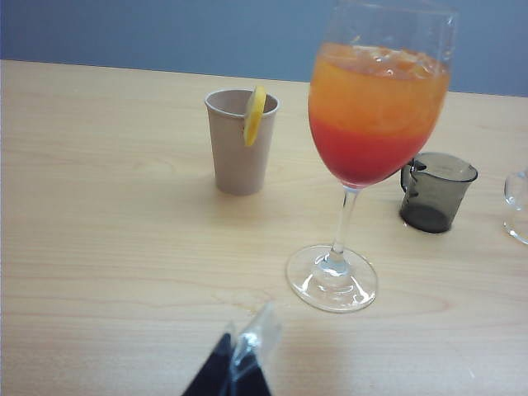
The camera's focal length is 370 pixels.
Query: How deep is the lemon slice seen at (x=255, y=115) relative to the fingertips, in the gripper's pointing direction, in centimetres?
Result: 23.9
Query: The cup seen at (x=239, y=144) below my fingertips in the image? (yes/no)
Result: no
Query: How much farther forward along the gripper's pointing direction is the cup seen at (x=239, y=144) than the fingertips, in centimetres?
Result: 26.7
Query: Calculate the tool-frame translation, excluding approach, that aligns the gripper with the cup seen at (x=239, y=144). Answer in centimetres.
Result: left: 2.3; down: 4.6
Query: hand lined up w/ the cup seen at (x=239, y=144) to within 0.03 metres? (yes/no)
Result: no
